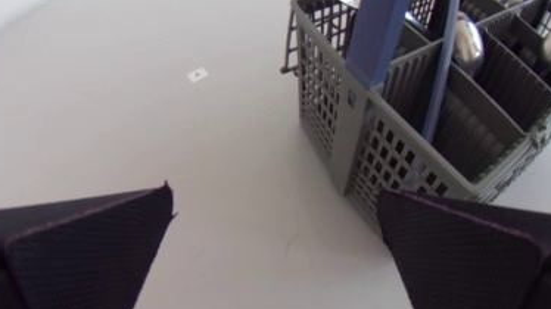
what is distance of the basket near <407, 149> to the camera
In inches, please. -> about 5.7 inches
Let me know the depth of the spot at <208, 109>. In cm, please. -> about 29.5 centimetres
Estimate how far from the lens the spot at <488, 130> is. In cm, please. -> about 15.8 centimetres
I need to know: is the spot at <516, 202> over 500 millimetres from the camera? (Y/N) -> N
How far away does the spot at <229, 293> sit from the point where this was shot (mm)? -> about 211 millimetres
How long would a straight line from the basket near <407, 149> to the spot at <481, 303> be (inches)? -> about 3.9 inches
